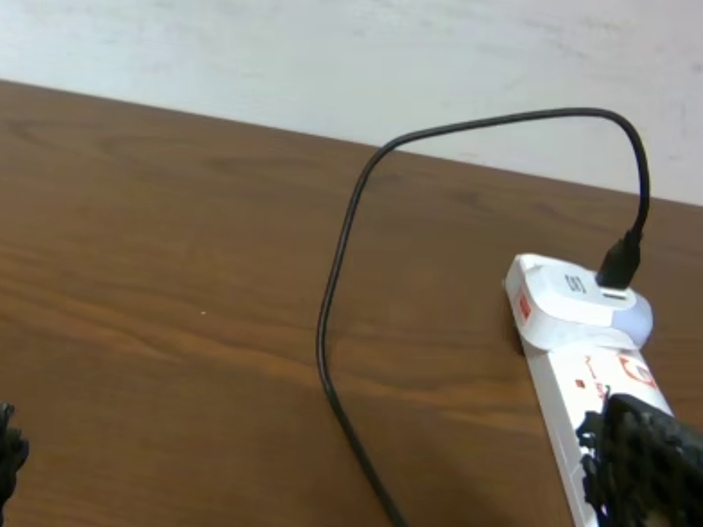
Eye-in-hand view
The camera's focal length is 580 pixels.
Prompt: Moving forward 30 centimeters along where it's aimed, does the hand stay short of the white adapter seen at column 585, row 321? Answer yes or no.
Response: no

Prompt: lateral offset of the white adapter from the end effector's fingertips. In cm, please.
Response: right: 16.1

